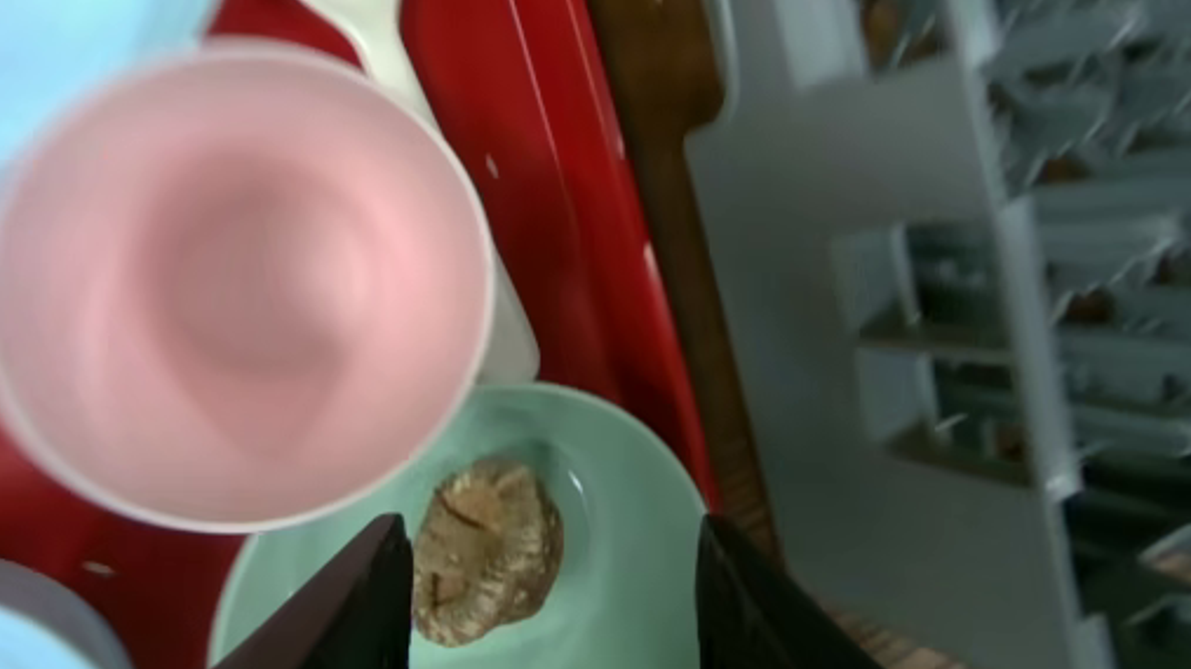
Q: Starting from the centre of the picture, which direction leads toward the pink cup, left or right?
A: Left.
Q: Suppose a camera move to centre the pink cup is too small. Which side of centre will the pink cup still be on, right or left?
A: Left.
